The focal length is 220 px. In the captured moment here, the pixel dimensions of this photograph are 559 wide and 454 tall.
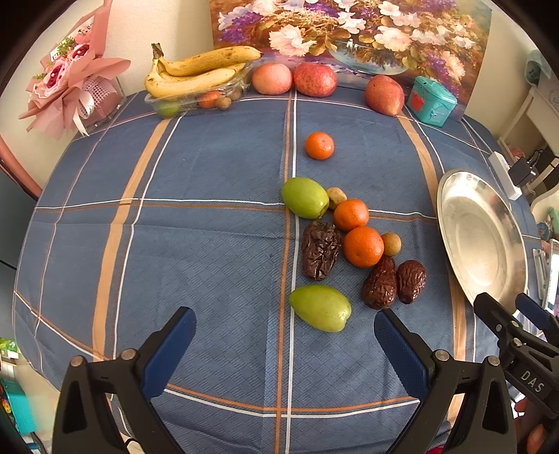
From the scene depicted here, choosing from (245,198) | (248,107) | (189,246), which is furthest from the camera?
(248,107)

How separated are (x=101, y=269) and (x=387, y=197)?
36.3cm

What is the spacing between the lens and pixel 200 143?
26.3cm

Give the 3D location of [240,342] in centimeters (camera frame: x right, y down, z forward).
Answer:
(-3.8, 8.6, 17.5)

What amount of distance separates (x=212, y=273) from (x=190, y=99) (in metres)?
0.28

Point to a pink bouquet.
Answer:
[70, 91]

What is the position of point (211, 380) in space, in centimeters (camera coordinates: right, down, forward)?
(-6.4, 12.3, 15.9)

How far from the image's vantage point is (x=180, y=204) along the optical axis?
226 millimetres

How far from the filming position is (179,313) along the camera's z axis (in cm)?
9.1

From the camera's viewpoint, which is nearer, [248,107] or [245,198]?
[245,198]

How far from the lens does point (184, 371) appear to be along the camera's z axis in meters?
0.16

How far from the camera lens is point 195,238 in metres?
0.21

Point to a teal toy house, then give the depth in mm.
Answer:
(433, 101), 250 mm

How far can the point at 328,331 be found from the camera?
6.32 inches

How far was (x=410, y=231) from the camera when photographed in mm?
214

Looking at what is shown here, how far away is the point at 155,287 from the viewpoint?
0.19m

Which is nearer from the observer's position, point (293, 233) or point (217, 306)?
point (217, 306)

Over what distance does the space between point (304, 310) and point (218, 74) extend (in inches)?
13.83

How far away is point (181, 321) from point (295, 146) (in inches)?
9.63
